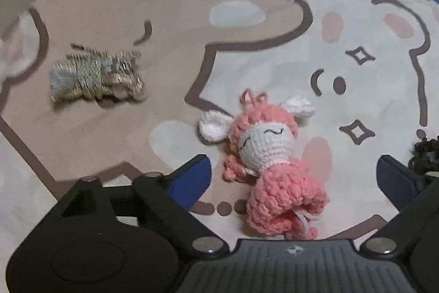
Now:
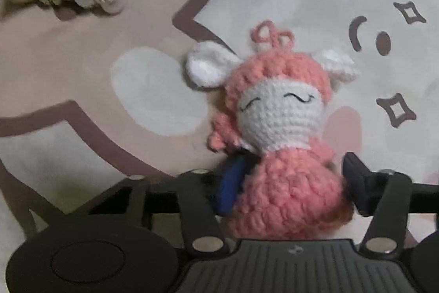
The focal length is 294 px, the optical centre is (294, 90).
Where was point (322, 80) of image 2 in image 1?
[288, 118]
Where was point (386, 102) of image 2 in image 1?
[347, 128]
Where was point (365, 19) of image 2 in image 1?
[322, 70]
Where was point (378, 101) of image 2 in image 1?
[340, 128]
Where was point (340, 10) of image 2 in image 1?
[302, 68]
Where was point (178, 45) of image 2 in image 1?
[192, 116]
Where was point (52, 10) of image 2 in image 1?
[96, 101]
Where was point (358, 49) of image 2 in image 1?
[319, 94]
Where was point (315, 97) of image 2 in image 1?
[284, 129]
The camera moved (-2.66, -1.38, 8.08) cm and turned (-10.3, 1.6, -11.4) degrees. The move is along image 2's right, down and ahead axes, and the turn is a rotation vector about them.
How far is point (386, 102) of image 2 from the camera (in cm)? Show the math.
Match in image 1: (347, 128)
Lens distortion: small
Without the rotation = (347, 128) rotated by (10.3, -1.6, 11.4) degrees = (335, 84)
Shift in x = 335 - 386 = -51 px
Pixels from centre = 335 - 294 = 41 px
Depth = (focal length * move right - pixels from centre * move ahead) / shift = (294 * (-2.66) - 41 * 8.08) / (-51) = (-782.04 - 331.28) / (-51) = -1113.32 / (-51) = 21.8 cm
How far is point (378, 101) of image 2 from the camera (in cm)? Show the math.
Match in image 1: (340, 128)
Lens distortion: small
Without the rotation = (340, 128) rotated by (10.3, -1.6, 11.4) degrees = (328, 83)
Shift in x = 328 - 378 = -50 px
Pixels from centre = 328 - 294 = 34 px
Depth = (focal length * move right - pixels from centre * move ahead) / shift = (294 * (-2.66) - 34 * 8.08) / (-50) = (-782.04 - 274.72) / (-50) = -1056.76 / (-50) = 21.1 cm
